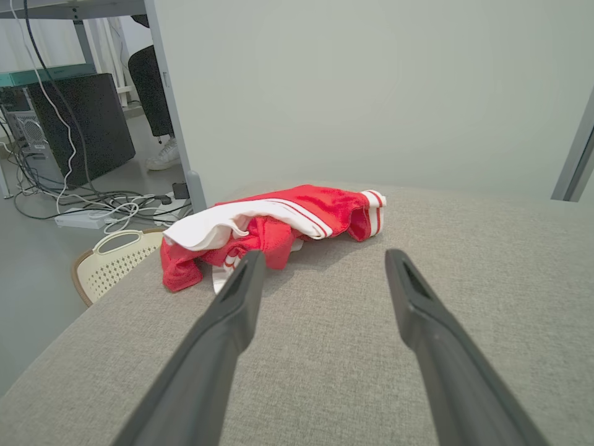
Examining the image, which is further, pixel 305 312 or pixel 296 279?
pixel 296 279

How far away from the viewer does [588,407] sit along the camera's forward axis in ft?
0.501

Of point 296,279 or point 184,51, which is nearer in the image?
point 296,279

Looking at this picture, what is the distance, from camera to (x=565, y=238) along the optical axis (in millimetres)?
297

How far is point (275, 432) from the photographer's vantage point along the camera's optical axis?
174 mm

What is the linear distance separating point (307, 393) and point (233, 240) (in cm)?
13.1

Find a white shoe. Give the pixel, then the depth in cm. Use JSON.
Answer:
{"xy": [163, 160], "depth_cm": 170.4}

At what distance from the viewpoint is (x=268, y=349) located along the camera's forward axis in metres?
0.220

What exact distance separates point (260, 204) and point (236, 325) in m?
0.202

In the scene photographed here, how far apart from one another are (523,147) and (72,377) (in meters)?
0.827

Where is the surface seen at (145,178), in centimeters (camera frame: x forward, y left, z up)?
(162.0, 76.1, 22.1)

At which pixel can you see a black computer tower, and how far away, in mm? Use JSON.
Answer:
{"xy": [106, 124], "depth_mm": 1598}

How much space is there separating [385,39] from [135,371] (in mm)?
701

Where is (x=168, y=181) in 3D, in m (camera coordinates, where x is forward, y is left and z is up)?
(1.574, 0.627, 0.204)

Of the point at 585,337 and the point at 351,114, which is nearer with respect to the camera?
the point at 585,337

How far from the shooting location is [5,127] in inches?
54.39

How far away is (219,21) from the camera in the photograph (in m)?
0.719

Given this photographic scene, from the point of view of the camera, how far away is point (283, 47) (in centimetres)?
70.0

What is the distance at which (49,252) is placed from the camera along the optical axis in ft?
3.477
